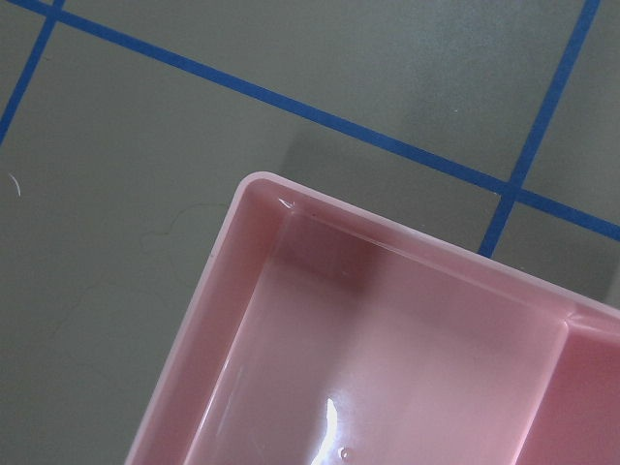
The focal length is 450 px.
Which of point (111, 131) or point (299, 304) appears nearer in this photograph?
point (299, 304)

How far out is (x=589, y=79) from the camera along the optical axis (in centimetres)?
32.5

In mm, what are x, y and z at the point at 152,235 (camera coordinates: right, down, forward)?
(-128, 4, 361)

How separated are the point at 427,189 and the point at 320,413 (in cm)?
18.6

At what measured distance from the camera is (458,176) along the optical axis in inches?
13.13

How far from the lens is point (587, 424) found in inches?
10.44

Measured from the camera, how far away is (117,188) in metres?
0.366

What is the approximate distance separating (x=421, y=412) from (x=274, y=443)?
0.369 feet

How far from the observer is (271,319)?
1.125 feet

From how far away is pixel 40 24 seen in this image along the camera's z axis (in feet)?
1.253

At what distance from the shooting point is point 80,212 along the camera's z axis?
369mm

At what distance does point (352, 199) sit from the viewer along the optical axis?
0.343 meters

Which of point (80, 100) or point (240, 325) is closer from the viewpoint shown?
point (240, 325)

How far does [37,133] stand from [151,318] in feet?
0.608

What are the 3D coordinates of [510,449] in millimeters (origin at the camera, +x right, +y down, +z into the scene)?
(142, 155, 318)

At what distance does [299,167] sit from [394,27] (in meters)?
0.130

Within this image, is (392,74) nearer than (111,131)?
Yes

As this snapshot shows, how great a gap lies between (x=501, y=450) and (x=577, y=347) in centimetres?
9.1

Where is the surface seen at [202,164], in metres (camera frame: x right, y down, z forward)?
(-0.087, -0.053, 0.358)

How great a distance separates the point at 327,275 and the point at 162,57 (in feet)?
0.732

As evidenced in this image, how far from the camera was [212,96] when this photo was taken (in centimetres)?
36.0
